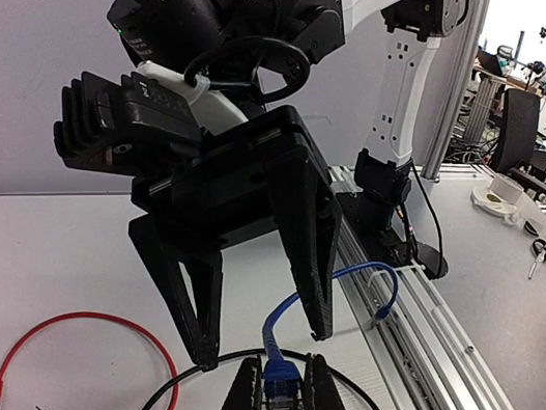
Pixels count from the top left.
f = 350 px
- Find the depth of the surface at [130, 277]. Give it in m.
= 0.466
- Quick one: depth of the surface at [148, 159], in m?
= 0.122
- Can you tell me whether the surface at [385, 104] or the surface at [542, 64] is closer to the camera?
= surface at [385, 104]
- What depth does the camera see the surface at [250, 337] at, in m?
= 0.414
